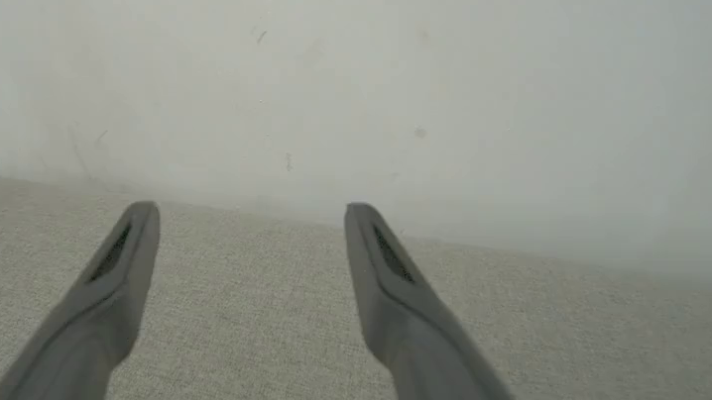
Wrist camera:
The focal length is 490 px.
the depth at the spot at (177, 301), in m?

0.28 metres

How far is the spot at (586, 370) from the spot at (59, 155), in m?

0.57 metres

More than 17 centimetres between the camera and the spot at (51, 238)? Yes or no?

Yes

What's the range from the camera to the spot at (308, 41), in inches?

17 inches

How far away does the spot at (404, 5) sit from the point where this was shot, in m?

0.41 metres

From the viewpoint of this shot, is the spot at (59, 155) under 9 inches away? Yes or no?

No

